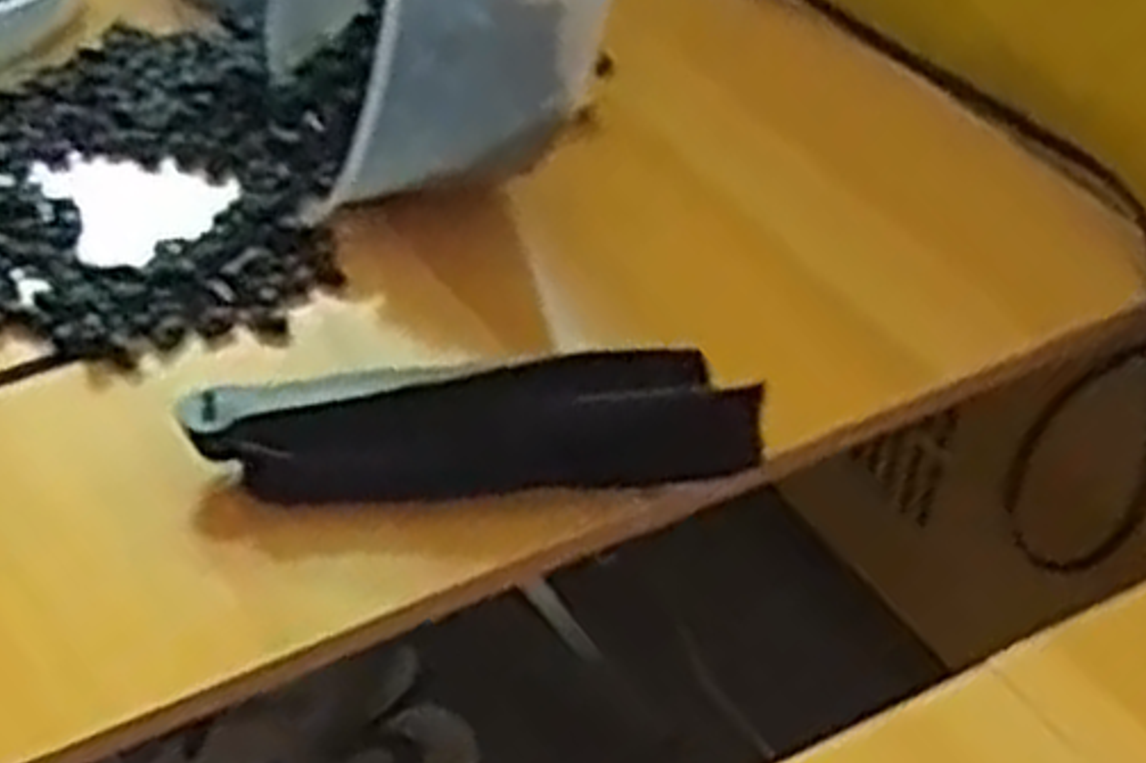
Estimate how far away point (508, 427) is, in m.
0.66
